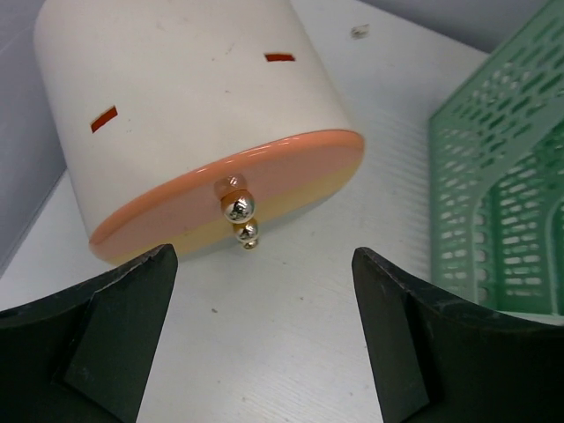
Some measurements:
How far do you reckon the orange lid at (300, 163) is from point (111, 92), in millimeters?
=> 122 millimeters
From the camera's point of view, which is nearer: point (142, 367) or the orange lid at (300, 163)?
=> Point (142, 367)
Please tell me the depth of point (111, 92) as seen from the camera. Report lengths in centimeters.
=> 20.4 centimeters
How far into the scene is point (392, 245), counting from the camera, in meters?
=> 0.438 meters
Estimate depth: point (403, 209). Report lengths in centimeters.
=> 44.9 centimeters
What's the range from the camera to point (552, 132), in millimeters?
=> 357 millimeters
